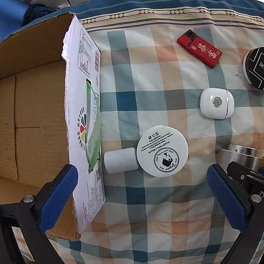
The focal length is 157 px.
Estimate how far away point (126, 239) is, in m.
0.218
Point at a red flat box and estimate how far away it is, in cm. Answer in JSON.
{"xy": [199, 48], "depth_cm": 21.5}
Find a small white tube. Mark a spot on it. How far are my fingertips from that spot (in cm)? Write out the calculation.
Where the fingertips would meet: at (141, 159), depth: about 13.1 cm
Small white tube: at (120, 160), depth: about 20.3 cm
Ahead = object depth - fingertip depth = 20.3 - 13.1 = 7.2 cm
Right of the fingertips: about -2.8 cm
Down from the fingertips: about 2.0 cm
Total distance = sqrt(ahead^2 + right^2 + down^2) = sqrt(7.2^2 + (-2.8)^2 + 2.0^2) = 8.0 cm
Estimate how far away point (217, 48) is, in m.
0.214
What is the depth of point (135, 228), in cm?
21.9
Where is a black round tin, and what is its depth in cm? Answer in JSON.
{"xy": [262, 69], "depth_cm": 18.5}
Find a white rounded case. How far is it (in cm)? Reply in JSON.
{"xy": [216, 103], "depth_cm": 20.4}
